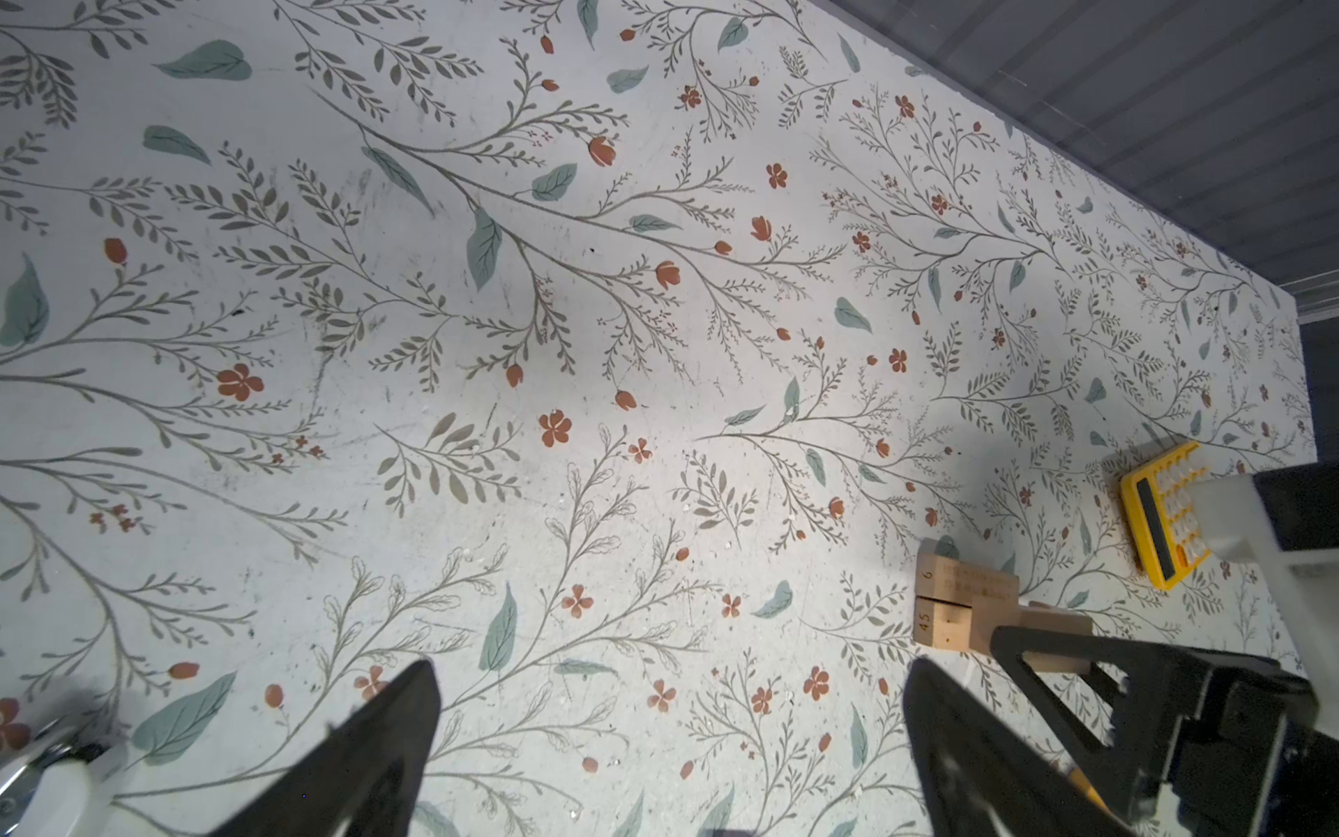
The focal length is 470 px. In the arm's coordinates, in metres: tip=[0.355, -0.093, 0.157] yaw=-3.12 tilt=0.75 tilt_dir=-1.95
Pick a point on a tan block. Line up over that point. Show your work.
Tan block: pixel (950, 579)
Going straight down, the gripper lands at: (563, 595)
Gap right in the picture ≈ 0.237 m
Gap up in the picture ≈ -0.002 m
Picture right, in the arm's axes = (cos(yaw), sin(yaw)) = (cos(-3.12), sin(-3.12)) = (-1.000, -0.022)
Picture up, in the arm's axes = (-sin(yaw), cos(yaw)) = (0.022, -1.000)
Move = gap right × picture right + gap up × picture up = 0.237 × (-1.000, -0.022) + (-0.002) × (0.022, -1.000) = (-0.237, -0.003) m
Goal = tip + move = (0.355, -0.093) + (-0.237, -0.003) = (0.118, -0.096) m
Distance to move = √((-0.237)² + (-0.003)²) = 0.237 m
Lined up already (within 0.02 m)? 0.237 ≥ 0.02, so no
